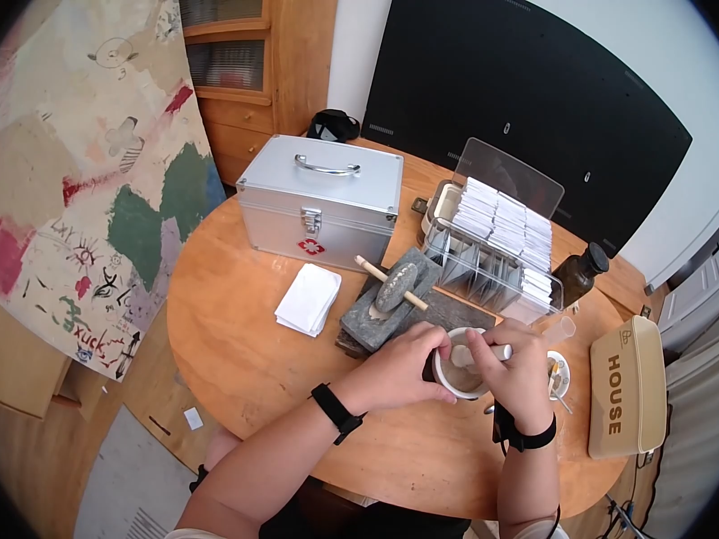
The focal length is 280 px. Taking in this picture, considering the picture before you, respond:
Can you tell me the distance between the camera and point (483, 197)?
0.484 m

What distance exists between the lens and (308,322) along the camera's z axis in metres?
0.384

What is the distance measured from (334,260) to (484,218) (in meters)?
0.279

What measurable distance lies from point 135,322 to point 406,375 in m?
1.198

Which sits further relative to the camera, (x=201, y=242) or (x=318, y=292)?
(x=201, y=242)

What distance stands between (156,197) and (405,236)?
0.987 metres

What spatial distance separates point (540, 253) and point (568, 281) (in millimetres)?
84

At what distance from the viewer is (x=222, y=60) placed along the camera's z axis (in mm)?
785

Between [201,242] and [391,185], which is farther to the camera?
[201,242]

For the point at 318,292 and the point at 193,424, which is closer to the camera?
the point at 318,292

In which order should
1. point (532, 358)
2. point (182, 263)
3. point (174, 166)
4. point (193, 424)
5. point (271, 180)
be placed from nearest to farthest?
point (532, 358) < point (271, 180) < point (182, 263) < point (193, 424) < point (174, 166)

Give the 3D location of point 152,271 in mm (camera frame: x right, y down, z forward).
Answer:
(-900, 14, 956)

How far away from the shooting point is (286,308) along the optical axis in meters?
0.405

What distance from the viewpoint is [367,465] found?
1.038 ft

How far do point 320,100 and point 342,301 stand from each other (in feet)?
3.518

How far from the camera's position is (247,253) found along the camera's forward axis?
0.481 meters

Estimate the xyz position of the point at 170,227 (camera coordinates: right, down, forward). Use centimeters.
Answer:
(-83.3, -18.3, 99.9)

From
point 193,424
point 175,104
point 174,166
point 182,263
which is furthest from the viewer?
point 174,166

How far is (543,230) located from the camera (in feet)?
1.566

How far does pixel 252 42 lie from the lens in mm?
725

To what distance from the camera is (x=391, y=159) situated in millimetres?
422

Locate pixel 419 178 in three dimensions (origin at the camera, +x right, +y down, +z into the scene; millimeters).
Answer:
(224, -340, 983)

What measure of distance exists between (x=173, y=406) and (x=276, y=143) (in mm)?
1085
